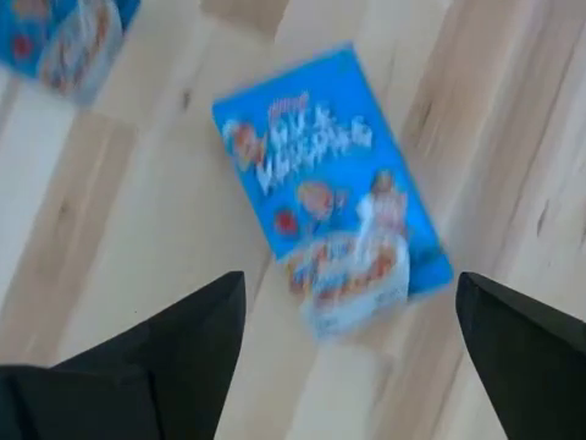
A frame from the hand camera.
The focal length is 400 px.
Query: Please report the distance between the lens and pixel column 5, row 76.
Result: Maybe 238 millimeters.
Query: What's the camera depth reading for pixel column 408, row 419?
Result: Roughly 222 millimeters from the viewpoint.
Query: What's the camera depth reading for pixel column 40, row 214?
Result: Around 236 millimeters.
